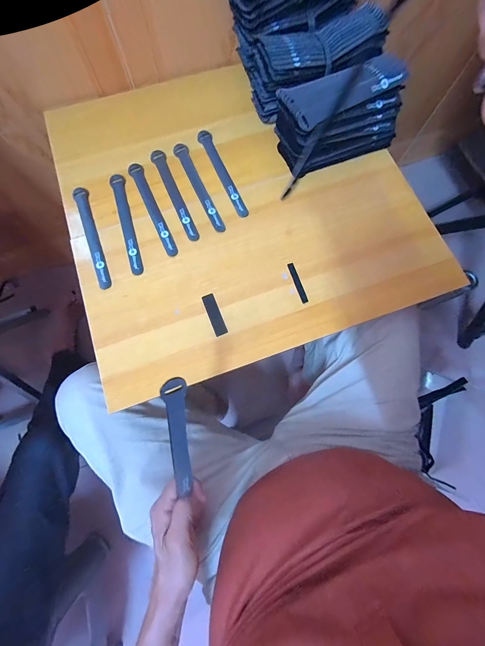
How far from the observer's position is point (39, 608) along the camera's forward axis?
0.517 metres

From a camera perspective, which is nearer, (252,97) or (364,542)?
(364,542)

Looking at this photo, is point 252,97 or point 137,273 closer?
point 137,273

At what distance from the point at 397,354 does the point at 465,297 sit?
63.6cm

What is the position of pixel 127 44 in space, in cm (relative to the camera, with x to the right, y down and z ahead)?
(-21.3, -51.5, 49.2)

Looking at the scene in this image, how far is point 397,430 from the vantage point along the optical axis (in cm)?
44.3

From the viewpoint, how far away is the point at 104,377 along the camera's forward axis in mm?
394

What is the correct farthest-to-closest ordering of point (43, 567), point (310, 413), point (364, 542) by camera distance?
1. point (43, 567)
2. point (310, 413)
3. point (364, 542)

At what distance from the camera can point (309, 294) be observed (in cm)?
43.0

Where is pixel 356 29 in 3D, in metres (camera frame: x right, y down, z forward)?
(0.181, -0.465, 0.422)

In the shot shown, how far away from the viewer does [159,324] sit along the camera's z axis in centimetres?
42.3

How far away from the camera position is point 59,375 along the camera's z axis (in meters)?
0.766

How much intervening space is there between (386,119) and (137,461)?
697 mm

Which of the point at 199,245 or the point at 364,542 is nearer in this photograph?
the point at 364,542

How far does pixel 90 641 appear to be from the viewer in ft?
2.024

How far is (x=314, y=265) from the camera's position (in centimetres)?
44.7

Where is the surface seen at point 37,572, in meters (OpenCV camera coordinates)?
(-0.413, 0.505, 0.538)

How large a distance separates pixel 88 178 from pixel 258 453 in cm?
57.2

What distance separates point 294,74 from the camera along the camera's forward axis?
1.408ft

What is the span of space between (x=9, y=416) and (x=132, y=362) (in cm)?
82.5

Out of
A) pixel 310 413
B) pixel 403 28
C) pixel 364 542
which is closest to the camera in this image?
pixel 364 542

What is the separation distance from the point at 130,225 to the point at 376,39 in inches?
19.54

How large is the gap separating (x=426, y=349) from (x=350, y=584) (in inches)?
40.71
